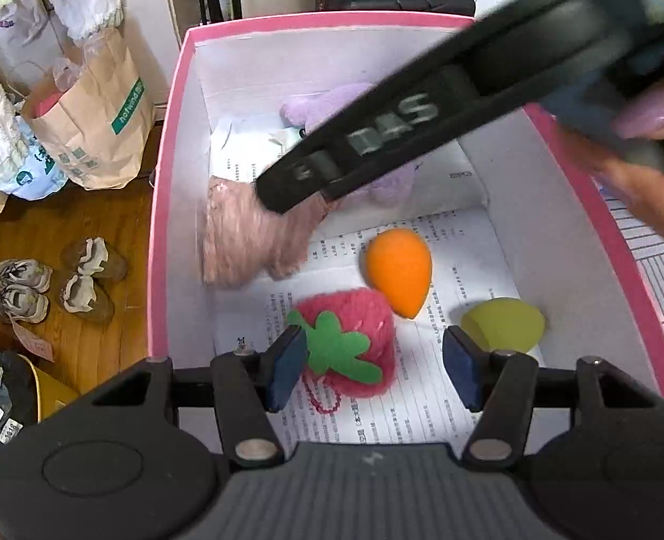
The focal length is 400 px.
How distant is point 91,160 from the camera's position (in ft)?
2.534

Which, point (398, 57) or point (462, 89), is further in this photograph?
point (398, 57)

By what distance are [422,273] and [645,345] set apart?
0.126 meters

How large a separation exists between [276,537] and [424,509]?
2.0 centimetres

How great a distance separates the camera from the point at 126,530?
39mm

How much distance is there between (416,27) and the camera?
227 millimetres

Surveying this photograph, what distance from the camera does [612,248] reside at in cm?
15.1

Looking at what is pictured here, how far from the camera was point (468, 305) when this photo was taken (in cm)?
23.9

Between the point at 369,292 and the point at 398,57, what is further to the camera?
the point at 398,57

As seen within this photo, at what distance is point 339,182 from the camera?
0.092 m

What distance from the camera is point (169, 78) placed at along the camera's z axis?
40.17 inches

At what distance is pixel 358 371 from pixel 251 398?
11.3 cm

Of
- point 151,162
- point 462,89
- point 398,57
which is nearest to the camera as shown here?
point 462,89

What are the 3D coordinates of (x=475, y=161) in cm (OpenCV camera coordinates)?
(10.2, -7.8, 26.6)

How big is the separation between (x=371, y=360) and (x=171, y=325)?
9.7 cm

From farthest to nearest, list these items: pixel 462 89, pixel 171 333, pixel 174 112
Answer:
1. pixel 174 112
2. pixel 171 333
3. pixel 462 89

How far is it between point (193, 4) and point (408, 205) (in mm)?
1096

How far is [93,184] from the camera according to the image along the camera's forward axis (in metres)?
0.839

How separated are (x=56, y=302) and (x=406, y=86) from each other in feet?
3.689

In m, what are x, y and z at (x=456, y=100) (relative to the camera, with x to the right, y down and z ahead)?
(0.022, -0.031, 0.065)

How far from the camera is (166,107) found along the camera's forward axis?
3.630 ft

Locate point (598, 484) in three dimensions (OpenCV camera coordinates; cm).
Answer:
(3.9, 3.4, 4.4)

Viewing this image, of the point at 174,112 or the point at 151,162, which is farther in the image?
the point at 151,162
